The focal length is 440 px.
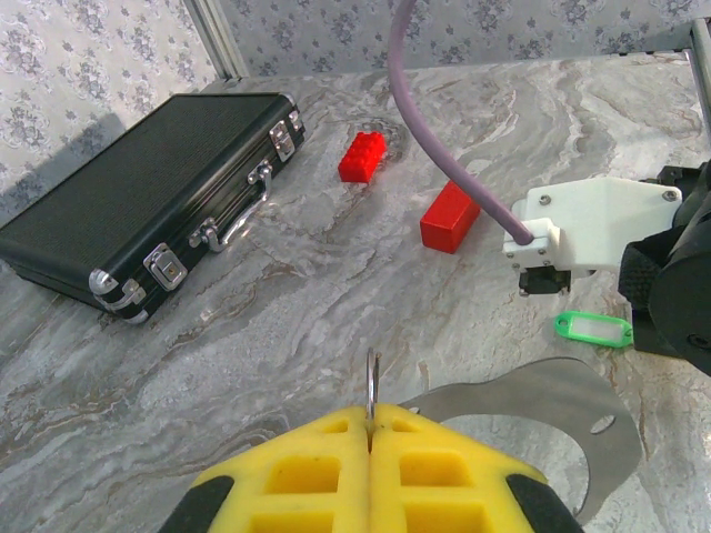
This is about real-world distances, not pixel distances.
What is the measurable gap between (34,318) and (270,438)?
310 millimetres

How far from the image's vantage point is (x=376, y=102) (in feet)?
1.894

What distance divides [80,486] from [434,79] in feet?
1.891

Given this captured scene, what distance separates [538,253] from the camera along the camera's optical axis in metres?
0.197

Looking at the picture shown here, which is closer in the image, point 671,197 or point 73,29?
point 671,197

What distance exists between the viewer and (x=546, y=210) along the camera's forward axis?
21.2 centimetres

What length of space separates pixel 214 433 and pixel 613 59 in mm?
591

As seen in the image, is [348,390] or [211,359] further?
[211,359]

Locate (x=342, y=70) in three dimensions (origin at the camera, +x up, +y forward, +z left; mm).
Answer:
(346, 764, 32)

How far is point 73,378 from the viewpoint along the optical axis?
370 mm

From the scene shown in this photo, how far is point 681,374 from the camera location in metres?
0.263

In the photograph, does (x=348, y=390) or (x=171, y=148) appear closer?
(x=348, y=390)

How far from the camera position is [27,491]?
0.309 meters

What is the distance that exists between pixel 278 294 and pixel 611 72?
1.505ft

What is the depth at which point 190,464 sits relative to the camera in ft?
0.968

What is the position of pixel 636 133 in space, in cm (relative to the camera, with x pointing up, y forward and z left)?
(13.0, 42.1, -26.8)

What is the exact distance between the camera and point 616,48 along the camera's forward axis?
58.9 cm
